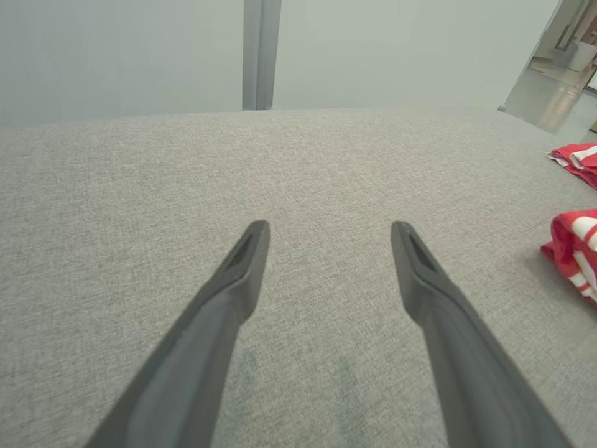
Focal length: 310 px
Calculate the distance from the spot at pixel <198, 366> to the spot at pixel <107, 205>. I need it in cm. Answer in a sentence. Going straight from the spot at pixel <198, 366> to the spot at pixel <107, 205> covers 17.8 centimeters.
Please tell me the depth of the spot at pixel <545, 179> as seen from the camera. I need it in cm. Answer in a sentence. From the viewpoint of this photo, the spot at pixel <545, 179> is 32.9 centimeters away.
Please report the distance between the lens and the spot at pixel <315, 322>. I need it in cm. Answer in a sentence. Along the camera's viewing axis, the spot at pixel <315, 322> is 16.1 centimeters out.
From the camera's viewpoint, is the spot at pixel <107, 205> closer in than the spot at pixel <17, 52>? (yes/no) yes
